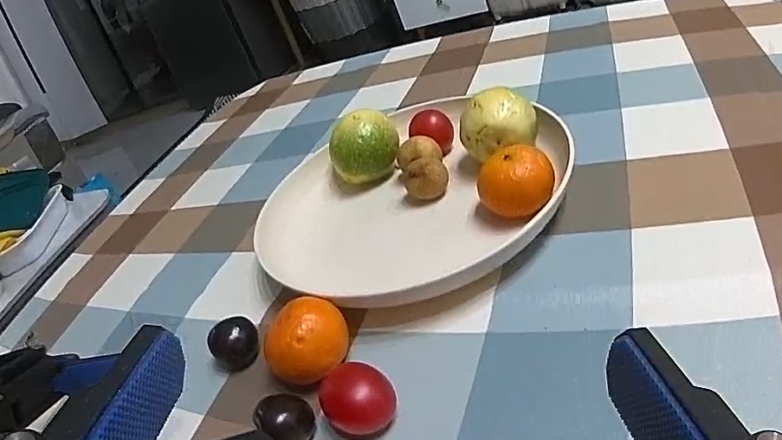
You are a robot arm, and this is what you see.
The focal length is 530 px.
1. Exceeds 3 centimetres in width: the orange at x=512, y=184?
yes
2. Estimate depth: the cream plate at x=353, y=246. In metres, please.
about 0.315 metres
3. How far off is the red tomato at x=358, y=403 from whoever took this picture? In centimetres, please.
about 19.1 centimetres
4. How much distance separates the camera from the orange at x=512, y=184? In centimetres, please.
about 26.4 centimetres
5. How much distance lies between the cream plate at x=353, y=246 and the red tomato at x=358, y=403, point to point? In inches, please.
about 5.2 inches
